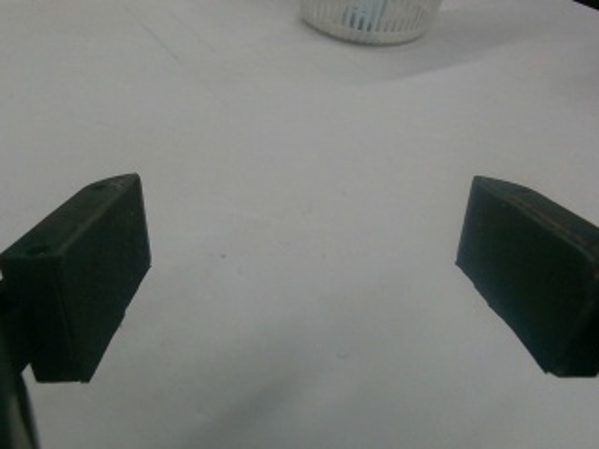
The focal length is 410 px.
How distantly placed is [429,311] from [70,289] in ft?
0.454

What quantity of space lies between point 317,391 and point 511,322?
0.073 m

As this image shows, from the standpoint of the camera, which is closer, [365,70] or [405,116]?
[405,116]

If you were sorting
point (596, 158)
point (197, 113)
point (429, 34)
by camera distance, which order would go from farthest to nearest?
1. point (429, 34)
2. point (596, 158)
3. point (197, 113)

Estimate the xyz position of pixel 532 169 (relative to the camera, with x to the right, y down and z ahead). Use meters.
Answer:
(0.143, -0.034, 0.253)

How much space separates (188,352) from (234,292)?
0.097 feet

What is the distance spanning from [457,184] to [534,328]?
0.529 feet

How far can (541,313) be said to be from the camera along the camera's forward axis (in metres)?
0.079

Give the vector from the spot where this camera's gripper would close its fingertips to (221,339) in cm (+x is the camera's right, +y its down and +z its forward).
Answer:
(-2.9, 4.6, 3.8)

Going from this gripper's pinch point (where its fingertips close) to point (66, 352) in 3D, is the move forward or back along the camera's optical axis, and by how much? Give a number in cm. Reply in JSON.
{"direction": "back", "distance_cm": 3.7}

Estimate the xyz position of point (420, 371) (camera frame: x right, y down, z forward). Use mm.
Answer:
(44, 53, 149)

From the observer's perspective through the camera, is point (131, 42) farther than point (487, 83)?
No

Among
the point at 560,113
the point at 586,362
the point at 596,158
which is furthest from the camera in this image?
the point at 560,113

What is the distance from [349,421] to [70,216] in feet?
0.346

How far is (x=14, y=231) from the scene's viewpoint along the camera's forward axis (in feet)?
0.535

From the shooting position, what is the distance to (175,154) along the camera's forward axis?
21.2 centimetres

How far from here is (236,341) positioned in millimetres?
146

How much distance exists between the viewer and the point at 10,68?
0.809ft

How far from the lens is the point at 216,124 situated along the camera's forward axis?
23.6 centimetres

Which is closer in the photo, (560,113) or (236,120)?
(236,120)

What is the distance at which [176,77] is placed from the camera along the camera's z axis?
0.871ft

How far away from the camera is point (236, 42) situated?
1.032ft

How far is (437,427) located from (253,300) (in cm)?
7.8

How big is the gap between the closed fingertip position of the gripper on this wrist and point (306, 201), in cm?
9.5

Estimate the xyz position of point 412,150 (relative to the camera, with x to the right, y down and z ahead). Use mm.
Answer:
(68, -45, 247)

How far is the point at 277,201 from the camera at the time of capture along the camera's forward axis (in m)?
0.199

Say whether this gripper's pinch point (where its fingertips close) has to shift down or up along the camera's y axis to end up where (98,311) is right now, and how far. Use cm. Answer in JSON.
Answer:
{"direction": "down", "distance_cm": 2.2}
